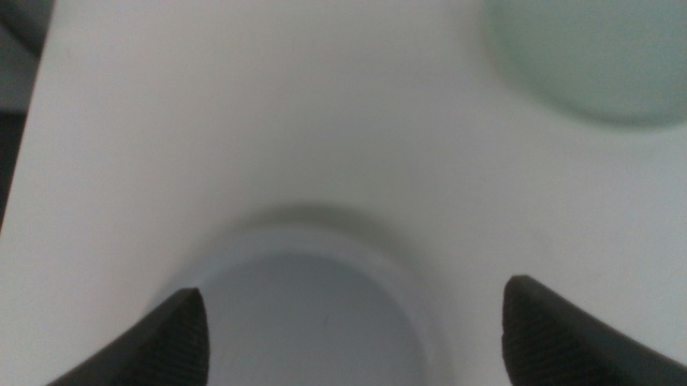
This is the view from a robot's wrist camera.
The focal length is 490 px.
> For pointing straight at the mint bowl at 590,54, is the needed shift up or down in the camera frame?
Up
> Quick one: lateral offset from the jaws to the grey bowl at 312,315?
Left by 2.2 centimetres
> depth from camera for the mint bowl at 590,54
36.0 centimetres
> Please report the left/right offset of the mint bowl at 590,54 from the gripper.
Right by 17.9 centimetres
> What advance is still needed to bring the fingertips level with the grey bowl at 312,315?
14.8 centimetres
